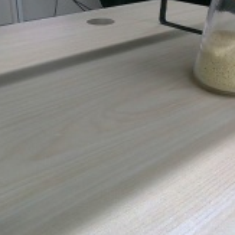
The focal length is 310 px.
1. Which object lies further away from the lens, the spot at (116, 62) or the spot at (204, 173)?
the spot at (116, 62)
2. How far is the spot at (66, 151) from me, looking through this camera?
roughly 268 millimetres
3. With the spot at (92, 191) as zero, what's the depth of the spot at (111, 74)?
roughly 191 millimetres
